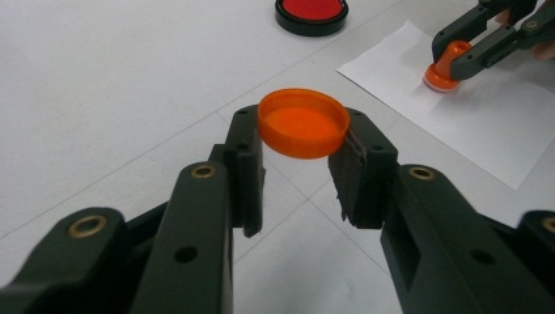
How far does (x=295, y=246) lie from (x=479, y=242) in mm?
105

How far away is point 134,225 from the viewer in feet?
0.233

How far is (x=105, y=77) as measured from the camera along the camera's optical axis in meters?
0.220

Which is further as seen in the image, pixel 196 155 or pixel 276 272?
pixel 196 155

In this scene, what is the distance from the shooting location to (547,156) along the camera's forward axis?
0.622ft

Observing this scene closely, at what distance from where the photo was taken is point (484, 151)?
0.626 feet

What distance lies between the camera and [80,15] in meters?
0.267

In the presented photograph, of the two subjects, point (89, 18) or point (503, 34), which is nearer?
point (503, 34)

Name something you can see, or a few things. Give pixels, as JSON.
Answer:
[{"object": "orange cap", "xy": [303, 122]}]

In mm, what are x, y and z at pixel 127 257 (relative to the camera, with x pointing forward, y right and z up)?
(63, -34, -22)

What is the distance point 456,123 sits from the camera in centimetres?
20.4

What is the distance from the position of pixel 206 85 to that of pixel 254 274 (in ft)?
0.472

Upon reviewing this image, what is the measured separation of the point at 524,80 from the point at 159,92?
0.293 metres

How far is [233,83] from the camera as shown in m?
0.221

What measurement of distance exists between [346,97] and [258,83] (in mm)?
68

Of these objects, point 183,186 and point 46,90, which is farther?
point 46,90

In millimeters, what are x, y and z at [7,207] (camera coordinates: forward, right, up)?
(158, -151, -28)

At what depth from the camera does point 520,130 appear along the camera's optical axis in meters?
0.202
